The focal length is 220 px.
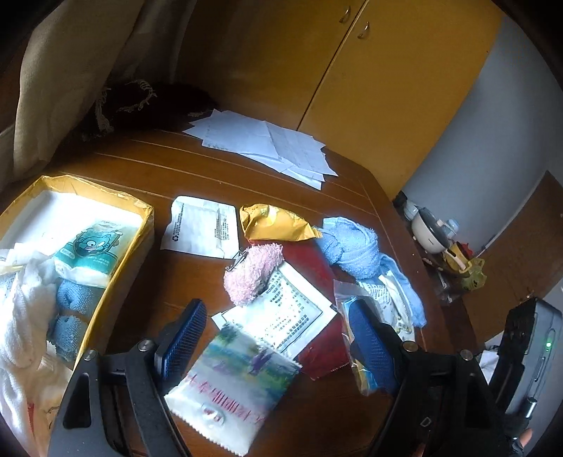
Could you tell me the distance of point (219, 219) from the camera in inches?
9.20

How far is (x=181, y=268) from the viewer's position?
18.2cm

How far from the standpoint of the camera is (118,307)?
12.5 centimetres

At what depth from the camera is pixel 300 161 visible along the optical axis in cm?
44.6

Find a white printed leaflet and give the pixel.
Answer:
[289,309]

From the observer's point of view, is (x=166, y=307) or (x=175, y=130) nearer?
(x=166, y=307)

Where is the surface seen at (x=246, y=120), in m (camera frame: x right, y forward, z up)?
(-0.081, 0.493, 0.316)

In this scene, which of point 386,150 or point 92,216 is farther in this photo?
point 386,150

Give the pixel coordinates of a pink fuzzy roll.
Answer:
[252, 272]

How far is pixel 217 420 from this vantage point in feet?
0.357

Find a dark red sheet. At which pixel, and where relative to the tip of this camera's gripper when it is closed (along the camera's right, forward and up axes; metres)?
(324, 355), offset (0.040, 0.033, -0.061)

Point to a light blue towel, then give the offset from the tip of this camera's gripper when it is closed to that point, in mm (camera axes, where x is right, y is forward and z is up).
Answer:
[352, 250], offset (86, 108, 26)

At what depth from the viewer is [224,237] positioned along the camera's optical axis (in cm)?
22.2

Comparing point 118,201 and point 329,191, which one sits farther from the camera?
point 329,191

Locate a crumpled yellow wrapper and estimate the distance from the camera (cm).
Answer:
(274, 221), 20.2 cm

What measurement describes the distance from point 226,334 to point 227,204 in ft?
0.537

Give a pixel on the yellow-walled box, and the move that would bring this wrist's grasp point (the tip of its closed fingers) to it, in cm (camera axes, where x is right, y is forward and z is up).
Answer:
[148, 225], offset (-10.5, 2.3, 4.9)

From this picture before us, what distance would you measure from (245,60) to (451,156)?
150.2 cm

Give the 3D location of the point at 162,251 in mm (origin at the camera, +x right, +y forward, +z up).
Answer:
(-109, 184, -9)

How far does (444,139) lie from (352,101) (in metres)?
1.104

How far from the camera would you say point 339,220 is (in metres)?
0.266

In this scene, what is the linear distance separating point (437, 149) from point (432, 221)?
0.580 metres

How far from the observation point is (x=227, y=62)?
1.355 feet
